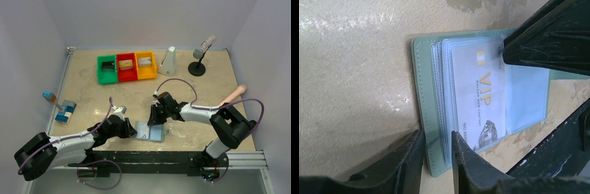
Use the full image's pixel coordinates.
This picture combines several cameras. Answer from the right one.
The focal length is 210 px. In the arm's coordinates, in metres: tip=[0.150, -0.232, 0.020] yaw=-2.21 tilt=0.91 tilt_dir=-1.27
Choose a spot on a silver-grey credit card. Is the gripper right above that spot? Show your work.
Silver-grey credit card: at (479, 96)
Going straight down, the gripper lands at: (433, 134)
Gap right in the picture ~ 0.039 m
Gap up in the picture ~ 0.025 m
Picture right, in the arm's axes = (cos(yaw), sin(yaw)) = (cos(-2.21), sin(-2.21)) = (-0.597, -0.803)
Picture up, in the arm's axes = (-sin(yaw), cos(yaw)) = (0.803, -0.597)
Move = gap right * picture right + gap up * picture up = 0.039 * (-0.597, -0.803) + 0.025 * (0.803, -0.597) = (-0.003, -0.046) m
Target = tip + move = (0.150, -0.232) + (-0.003, -0.046) = (0.147, -0.278) m
Length of the move = sqrt((-0.003)**2 + (-0.046)**2) = 0.046 m
Lined up (within 0.02 m)? 0.046 >= 0.02, so no
